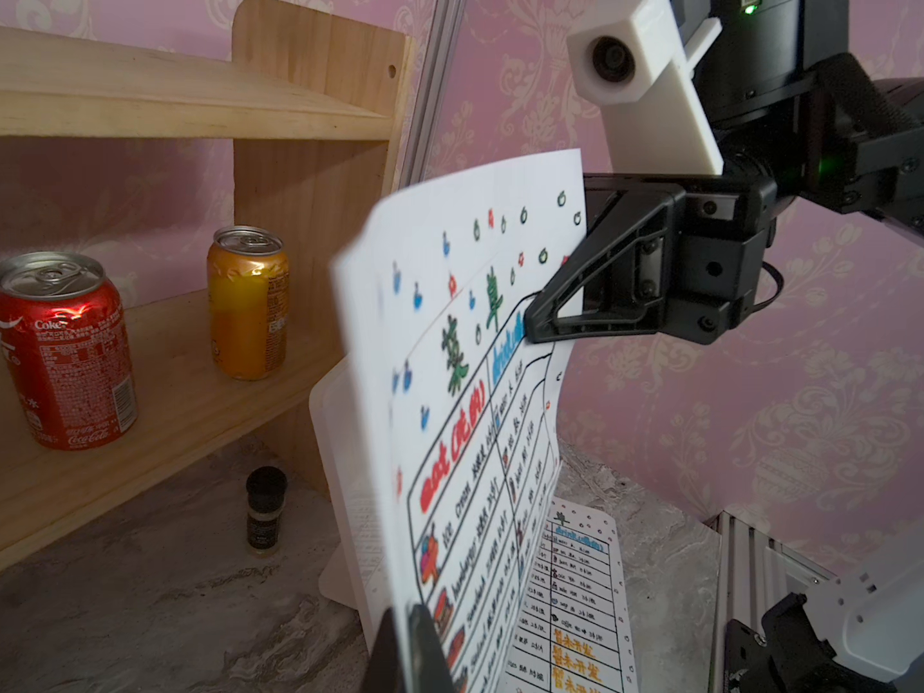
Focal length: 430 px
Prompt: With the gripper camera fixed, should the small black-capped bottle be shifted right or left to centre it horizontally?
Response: right

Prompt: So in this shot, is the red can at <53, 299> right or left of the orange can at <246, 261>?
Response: left

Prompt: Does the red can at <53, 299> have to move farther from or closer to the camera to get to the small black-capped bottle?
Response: farther

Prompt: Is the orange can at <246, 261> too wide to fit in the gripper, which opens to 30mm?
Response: yes

